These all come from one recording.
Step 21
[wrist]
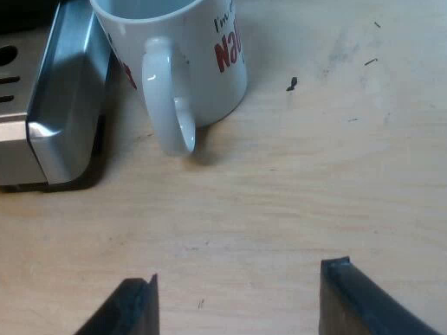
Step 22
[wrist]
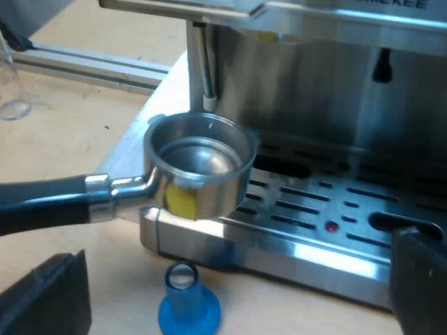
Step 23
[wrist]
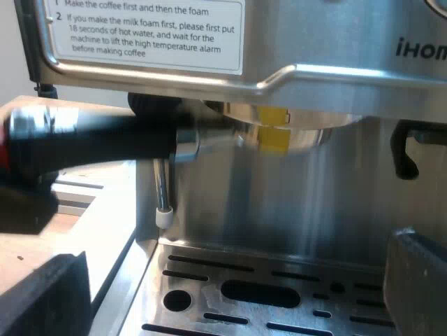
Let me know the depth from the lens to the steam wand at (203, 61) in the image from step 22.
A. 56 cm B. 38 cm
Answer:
B
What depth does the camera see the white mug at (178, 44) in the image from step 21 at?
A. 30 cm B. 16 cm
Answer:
A
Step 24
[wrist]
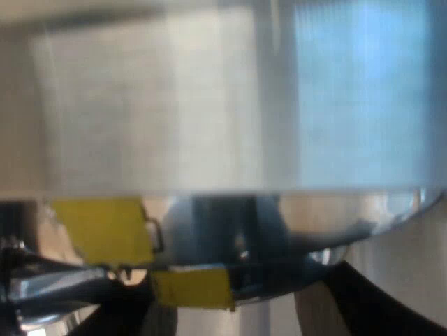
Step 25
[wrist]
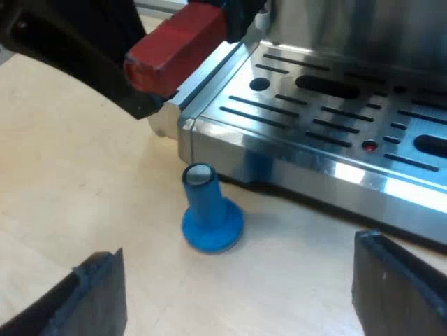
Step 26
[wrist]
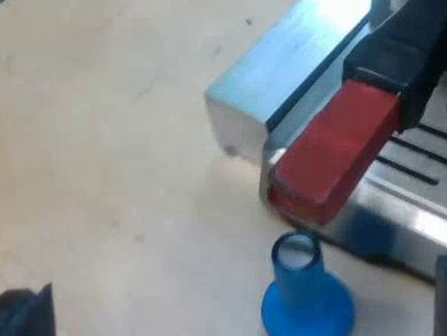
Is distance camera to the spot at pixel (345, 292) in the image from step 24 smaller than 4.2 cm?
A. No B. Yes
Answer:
A
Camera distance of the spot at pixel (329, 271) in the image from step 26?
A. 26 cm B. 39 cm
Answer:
B
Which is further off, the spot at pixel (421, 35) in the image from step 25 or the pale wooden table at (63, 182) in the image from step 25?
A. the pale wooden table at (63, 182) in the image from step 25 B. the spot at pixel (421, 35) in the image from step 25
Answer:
A
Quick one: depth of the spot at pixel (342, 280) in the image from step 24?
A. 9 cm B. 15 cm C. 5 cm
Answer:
A
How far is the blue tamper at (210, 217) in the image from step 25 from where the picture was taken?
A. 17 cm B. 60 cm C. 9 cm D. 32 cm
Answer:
D
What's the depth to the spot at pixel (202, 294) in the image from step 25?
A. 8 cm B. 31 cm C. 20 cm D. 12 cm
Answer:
B
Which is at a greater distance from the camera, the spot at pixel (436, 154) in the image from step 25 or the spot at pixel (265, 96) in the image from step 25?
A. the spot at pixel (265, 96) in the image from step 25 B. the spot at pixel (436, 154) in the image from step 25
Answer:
A
